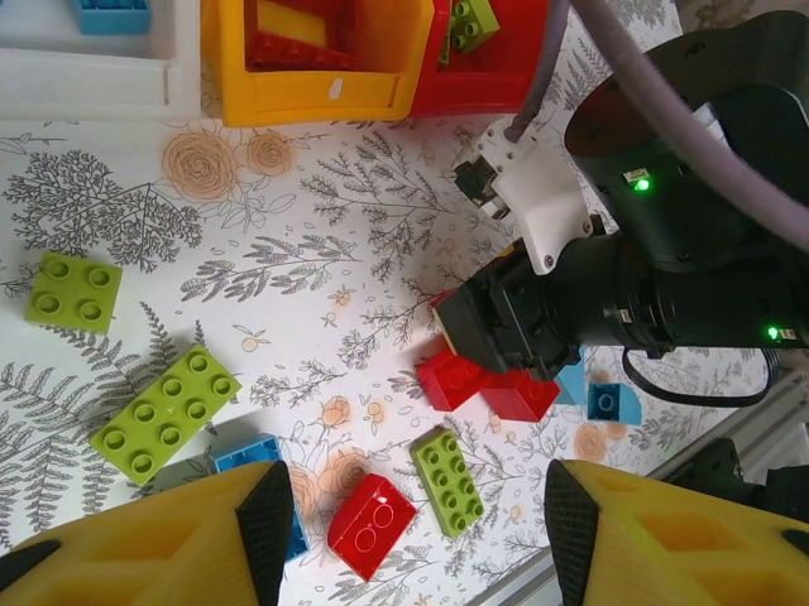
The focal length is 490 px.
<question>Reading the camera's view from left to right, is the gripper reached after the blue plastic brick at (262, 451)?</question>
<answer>yes</answer>
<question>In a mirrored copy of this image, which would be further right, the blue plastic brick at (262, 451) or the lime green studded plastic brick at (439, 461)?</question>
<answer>the blue plastic brick</answer>
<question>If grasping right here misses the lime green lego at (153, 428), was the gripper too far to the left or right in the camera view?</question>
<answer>right</answer>
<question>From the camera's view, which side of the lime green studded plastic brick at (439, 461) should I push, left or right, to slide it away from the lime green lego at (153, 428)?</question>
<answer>left</answer>
